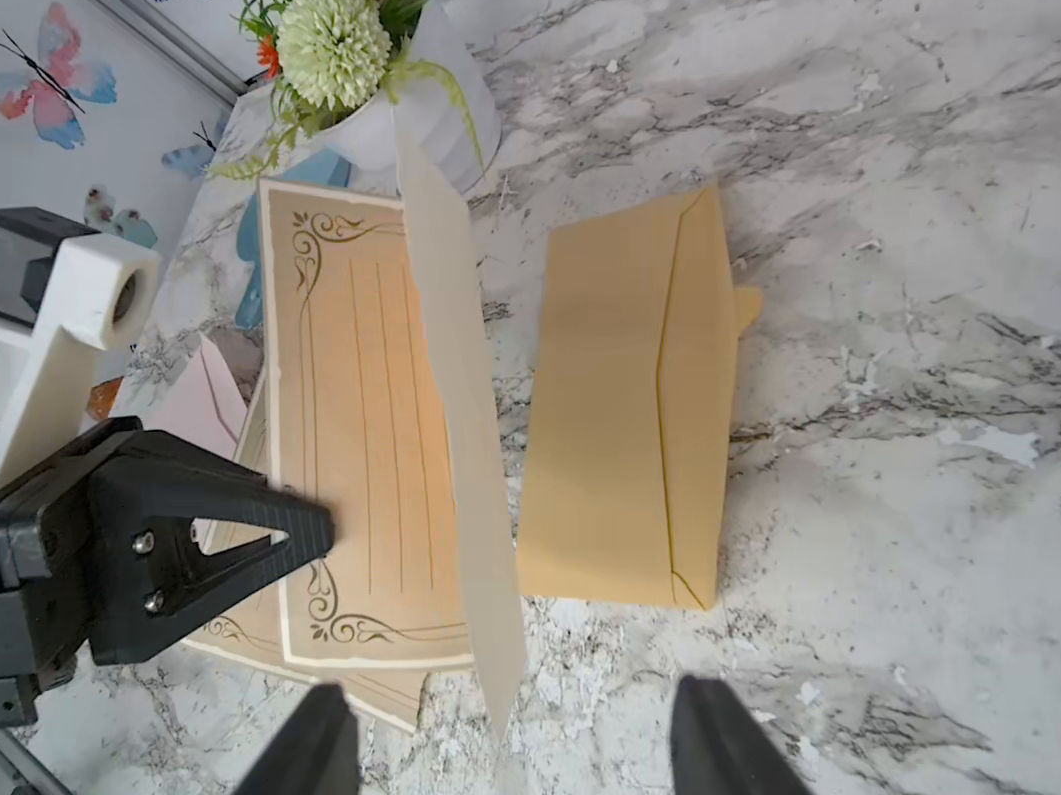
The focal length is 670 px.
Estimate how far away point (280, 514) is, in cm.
22.5
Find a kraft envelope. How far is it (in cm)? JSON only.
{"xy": [648, 315], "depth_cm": 36.0}
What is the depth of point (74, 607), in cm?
21.1
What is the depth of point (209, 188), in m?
0.827
